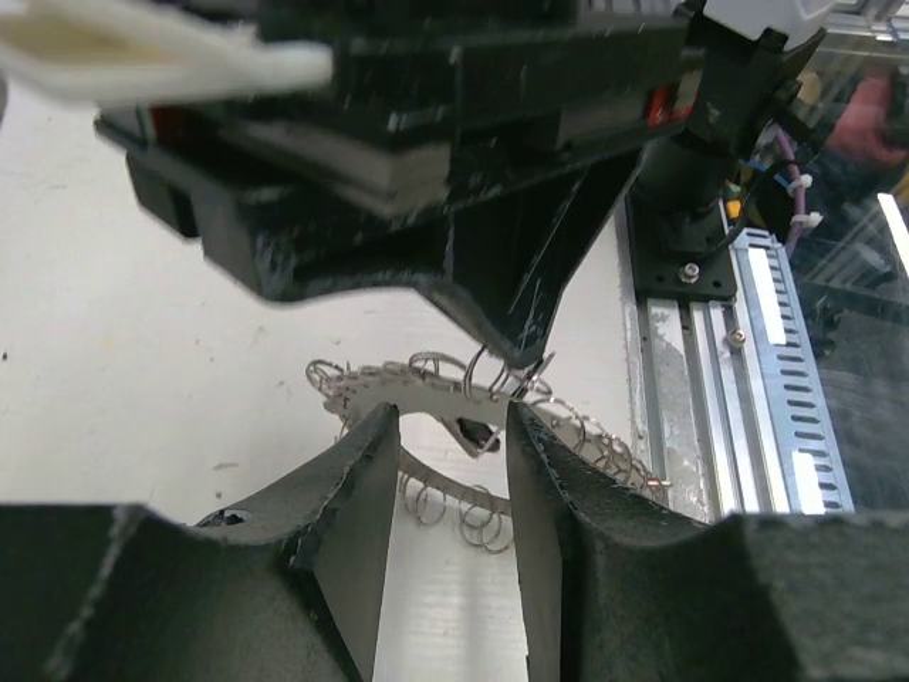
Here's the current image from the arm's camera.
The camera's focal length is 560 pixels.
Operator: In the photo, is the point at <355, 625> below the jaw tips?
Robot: yes
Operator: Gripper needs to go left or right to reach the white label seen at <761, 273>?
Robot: right
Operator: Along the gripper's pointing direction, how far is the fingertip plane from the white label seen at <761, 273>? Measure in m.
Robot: 0.219 m
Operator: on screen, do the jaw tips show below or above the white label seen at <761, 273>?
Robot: below
